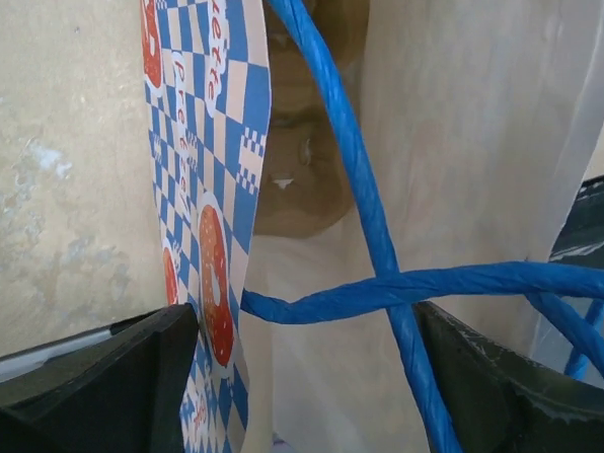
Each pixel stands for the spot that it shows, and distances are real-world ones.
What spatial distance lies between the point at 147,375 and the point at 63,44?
0.30 metres

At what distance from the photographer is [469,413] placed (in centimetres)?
8.9

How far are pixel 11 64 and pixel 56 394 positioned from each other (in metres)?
0.33

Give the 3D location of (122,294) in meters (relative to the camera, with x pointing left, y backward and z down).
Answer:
(0.157, -0.387, 0.060)

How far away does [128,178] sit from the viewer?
0.35 metres

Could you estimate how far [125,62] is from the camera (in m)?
0.33

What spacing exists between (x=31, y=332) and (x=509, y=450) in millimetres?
424

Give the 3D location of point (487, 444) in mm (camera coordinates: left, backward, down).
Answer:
(-35, -80, 41)

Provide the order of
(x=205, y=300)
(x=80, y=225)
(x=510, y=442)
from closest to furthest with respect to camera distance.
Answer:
(x=510, y=442) < (x=205, y=300) < (x=80, y=225)

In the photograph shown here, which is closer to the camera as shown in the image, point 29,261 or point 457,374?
point 457,374

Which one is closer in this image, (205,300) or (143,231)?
(205,300)

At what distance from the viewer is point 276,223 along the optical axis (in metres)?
0.36

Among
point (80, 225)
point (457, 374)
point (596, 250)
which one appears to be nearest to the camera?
point (457, 374)

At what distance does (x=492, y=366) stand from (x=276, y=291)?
1.030 ft

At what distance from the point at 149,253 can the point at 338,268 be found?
0.538ft

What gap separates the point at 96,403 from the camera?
83 millimetres

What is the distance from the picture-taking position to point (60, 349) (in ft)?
1.31

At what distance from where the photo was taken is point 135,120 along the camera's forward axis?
13.34 inches

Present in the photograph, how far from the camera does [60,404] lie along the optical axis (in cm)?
7.2

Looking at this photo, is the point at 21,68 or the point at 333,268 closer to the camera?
the point at 21,68

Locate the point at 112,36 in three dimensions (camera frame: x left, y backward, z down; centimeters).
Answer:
(13.4, -31.8, -13.5)

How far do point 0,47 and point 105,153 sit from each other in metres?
0.09

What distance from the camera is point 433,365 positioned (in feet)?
0.39
